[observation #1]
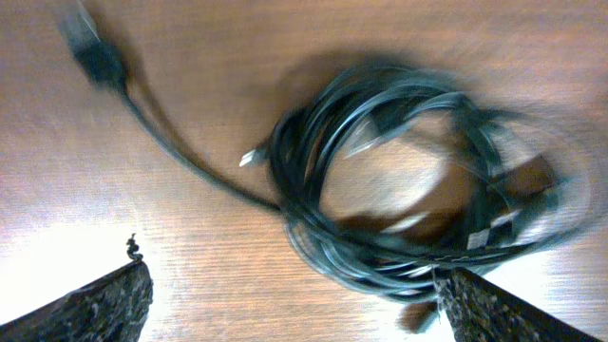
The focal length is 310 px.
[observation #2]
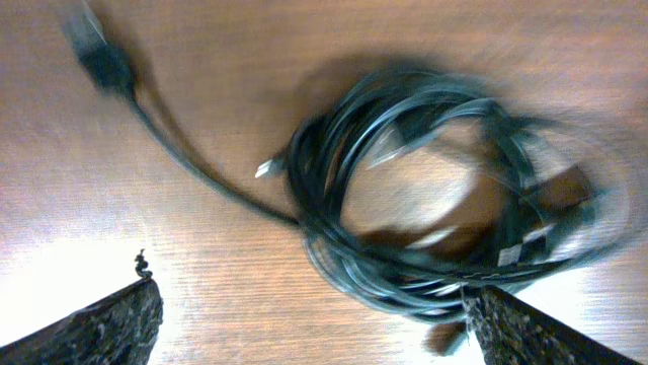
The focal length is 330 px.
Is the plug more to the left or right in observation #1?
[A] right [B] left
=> B
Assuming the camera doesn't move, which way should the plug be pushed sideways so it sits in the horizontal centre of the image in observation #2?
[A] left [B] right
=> B
